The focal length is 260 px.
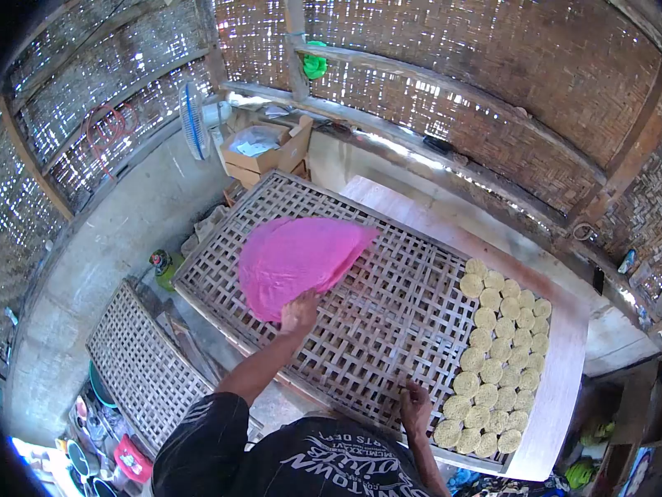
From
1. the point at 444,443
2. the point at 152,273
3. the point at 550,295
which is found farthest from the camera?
the point at 152,273

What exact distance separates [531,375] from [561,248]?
56.0cm

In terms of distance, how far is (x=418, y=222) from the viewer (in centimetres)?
84.1

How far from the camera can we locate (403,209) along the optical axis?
88.1 centimetres

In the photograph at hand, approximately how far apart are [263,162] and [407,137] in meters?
0.58

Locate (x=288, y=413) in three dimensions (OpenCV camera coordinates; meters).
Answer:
(-0.235, 0.854, 1.107)

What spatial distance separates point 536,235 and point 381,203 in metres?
0.65

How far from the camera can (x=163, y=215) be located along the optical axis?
127.6 centimetres

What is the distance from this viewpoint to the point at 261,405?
1.12 m

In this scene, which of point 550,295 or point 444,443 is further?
point 550,295

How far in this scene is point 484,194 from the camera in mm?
863

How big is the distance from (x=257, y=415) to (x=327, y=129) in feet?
4.74

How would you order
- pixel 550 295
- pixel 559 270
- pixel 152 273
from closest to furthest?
pixel 550 295, pixel 559 270, pixel 152 273

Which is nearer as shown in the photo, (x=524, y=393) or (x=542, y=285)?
(x=524, y=393)

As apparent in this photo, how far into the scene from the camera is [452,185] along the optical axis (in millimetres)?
919

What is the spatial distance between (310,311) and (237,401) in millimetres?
287

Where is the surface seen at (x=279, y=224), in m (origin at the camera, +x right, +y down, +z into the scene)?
(-0.172, -0.078, 0.826)

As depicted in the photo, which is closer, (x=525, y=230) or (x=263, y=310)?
(x=263, y=310)

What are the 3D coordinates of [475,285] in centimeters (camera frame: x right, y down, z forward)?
(44.3, 11.8, 68.7)

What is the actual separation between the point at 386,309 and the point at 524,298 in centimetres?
47.8

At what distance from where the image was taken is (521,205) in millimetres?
756

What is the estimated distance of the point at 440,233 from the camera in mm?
817

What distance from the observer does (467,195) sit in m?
0.89
